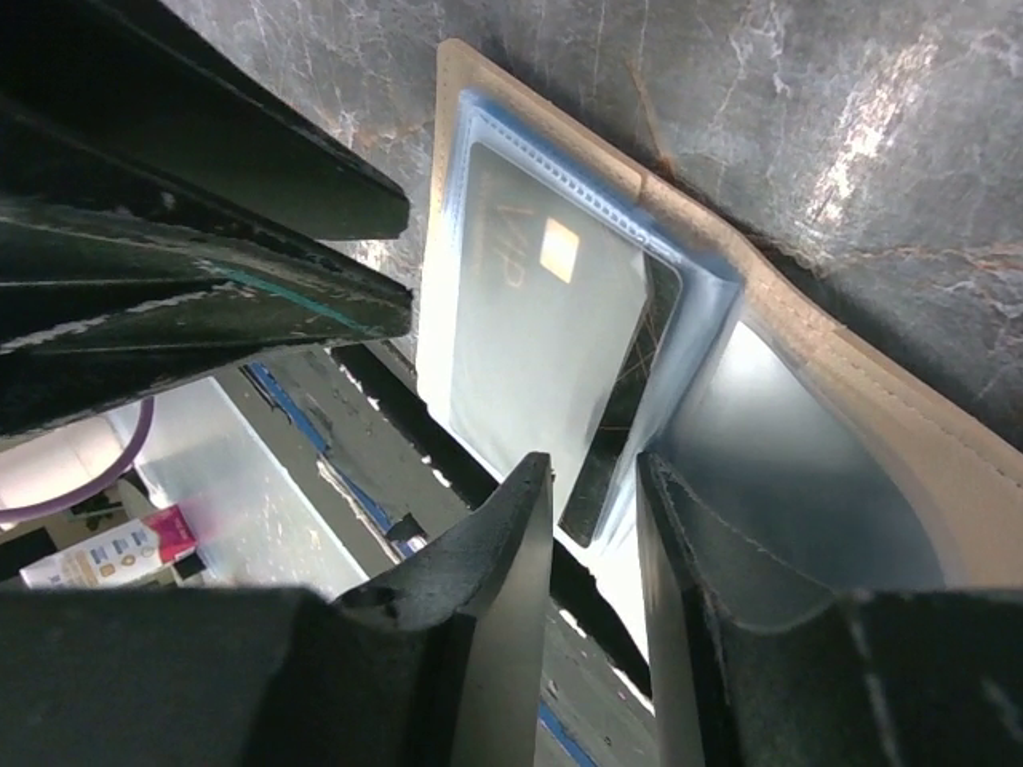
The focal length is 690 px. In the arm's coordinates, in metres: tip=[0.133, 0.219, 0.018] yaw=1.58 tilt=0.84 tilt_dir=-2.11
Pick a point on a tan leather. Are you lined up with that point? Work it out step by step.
Tan leather: at (1020, 534)
Spot straight below the gripper: (604, 460)
Gap right in the image ~ 0.077 m
Gap up in the image ~ 0.020 m (measured in the arm's xy plane; from this camera angle, the point appears below the landing spot)
Image right, in the arm's axes = (cos(yaw), sin(yaw)) = (cos(1.58), sin(1.58)) = (-0.009, 1.000)
Image up, in the arm's axes = (-sin(yaw), cos(yaw)) = (-1.000, -0.009)
Move = gap right * image right + gap up * image up = 0.077 * (-0.009, 1.000) + 0.020 * (-1.000, -0.009) = (-0.021, 0.077) m
Target = tip + move = (0.133, 0.219) + (-0.021, 0.077) = (0.112, 0.296) m
Length of the move = sqrt((-0.021)**2 + 0.077**2) = 0.080 m
Lined up (within 0.02 m)? 0.080 >= 0.02, so no
